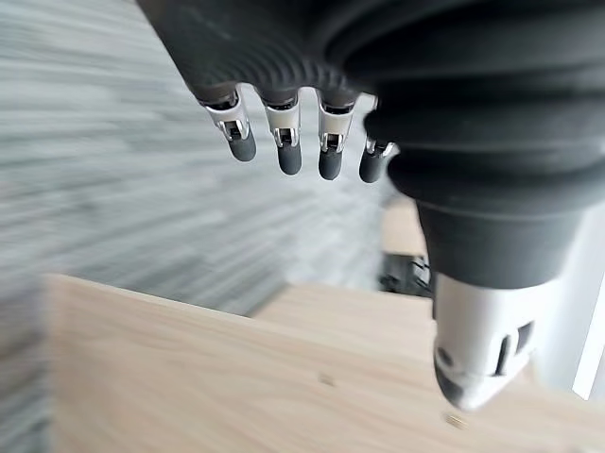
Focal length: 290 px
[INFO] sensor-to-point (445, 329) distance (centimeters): 8
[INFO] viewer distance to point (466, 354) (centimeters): 8
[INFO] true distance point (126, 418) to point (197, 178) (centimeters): 59
